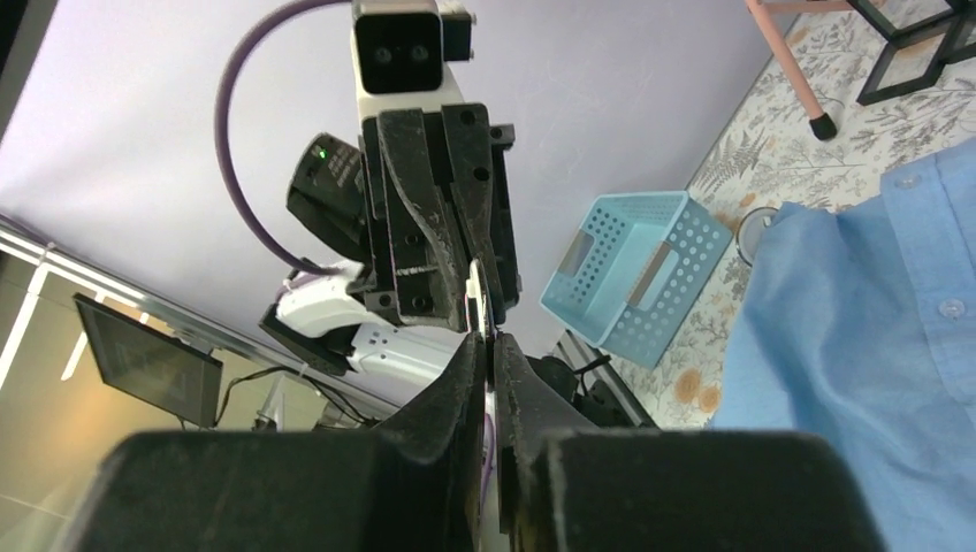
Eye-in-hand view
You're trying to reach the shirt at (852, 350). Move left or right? right
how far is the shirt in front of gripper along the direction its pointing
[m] 0.079 m
